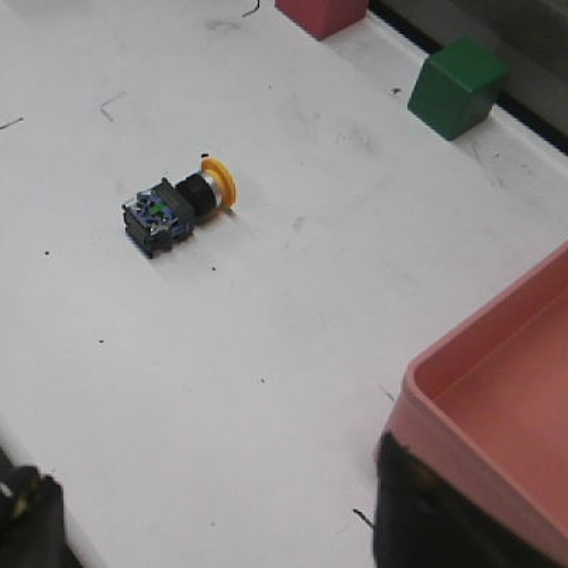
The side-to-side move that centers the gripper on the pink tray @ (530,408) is 199 mm to the right.
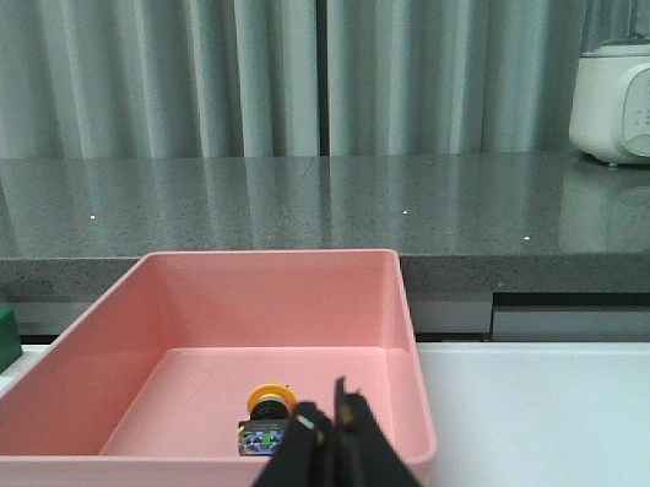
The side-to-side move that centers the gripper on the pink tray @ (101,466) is 106 mm to the left.
